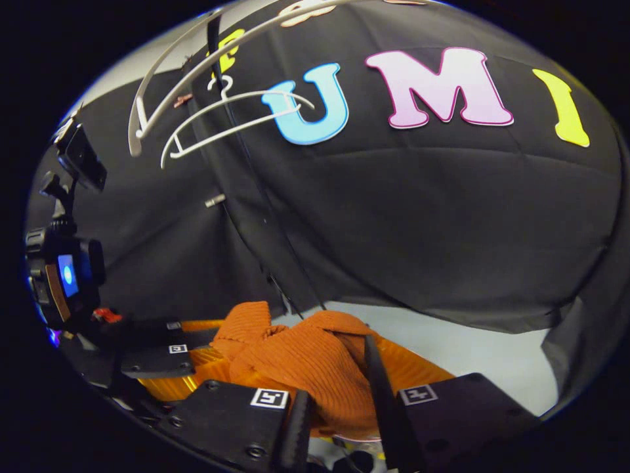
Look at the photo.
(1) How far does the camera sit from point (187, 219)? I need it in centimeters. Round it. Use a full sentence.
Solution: The range from the camera to point (187, 219) is 88cm.
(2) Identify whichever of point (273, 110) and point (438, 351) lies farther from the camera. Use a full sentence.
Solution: Between point (273, 110) and point (438, 351), the object deeper in the scene is point (438, 351).
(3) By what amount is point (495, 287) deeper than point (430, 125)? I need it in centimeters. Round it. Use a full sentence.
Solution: The difference in camera distance, point (495, 287) minus point (430, 125), is 15cm.
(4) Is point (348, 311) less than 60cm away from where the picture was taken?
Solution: No
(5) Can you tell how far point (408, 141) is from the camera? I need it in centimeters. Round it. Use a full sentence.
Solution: In this image, the depth of point (408, 141) is roughly 47cm.
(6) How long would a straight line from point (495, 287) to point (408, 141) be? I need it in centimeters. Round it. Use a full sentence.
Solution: The real-world distance between point (495, 287) and point (408, 141) is approximately 68cm.
